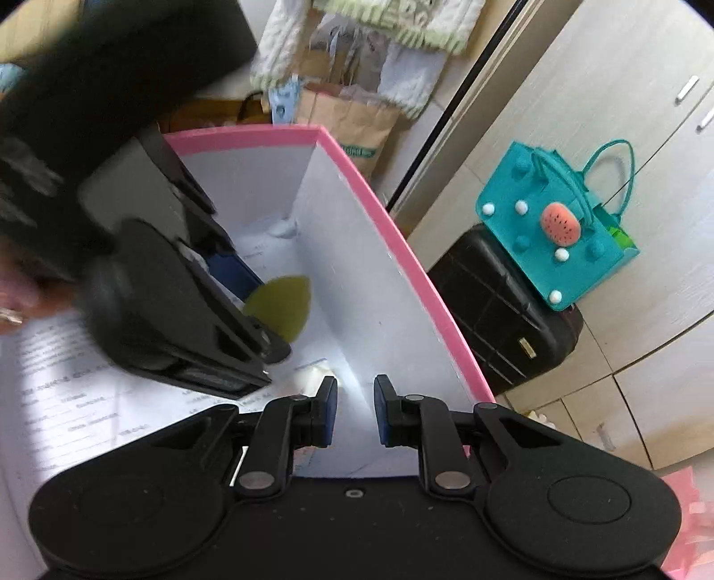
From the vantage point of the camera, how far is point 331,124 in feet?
3.02

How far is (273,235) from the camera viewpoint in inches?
10.43

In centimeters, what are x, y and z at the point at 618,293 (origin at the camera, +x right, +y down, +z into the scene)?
(62.1, -4.0, 59.5)

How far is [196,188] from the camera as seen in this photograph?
15.9 cm

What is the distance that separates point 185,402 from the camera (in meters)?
0.19

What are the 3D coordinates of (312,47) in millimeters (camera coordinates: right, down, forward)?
(-167, -1068, 1023)

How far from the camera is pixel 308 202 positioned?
0.757 feet

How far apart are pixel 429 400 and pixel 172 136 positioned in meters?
0.18

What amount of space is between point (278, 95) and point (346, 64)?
0.39m

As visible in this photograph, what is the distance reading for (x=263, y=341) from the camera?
0.487 ft

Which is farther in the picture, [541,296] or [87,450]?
[541,296]

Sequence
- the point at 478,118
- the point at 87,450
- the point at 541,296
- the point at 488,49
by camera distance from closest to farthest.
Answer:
the point at 87,450 < the point at 488,49 < the point at 541,296 < the point at 478,118

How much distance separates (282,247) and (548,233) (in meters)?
0.49

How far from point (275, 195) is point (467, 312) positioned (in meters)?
0.58

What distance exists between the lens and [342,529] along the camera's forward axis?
1.74 inches

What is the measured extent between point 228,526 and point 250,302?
16.4cm

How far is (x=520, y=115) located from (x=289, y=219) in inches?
28.87

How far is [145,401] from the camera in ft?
0.58

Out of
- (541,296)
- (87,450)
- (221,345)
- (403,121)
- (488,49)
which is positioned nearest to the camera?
(221,345)

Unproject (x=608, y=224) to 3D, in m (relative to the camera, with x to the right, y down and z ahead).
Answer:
(0.535, -0.181, 0.525)

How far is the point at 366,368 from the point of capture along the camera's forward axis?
22.1cm

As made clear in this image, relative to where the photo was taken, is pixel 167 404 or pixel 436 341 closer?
pixel 436 341

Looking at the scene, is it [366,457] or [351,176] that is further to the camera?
[366,457]
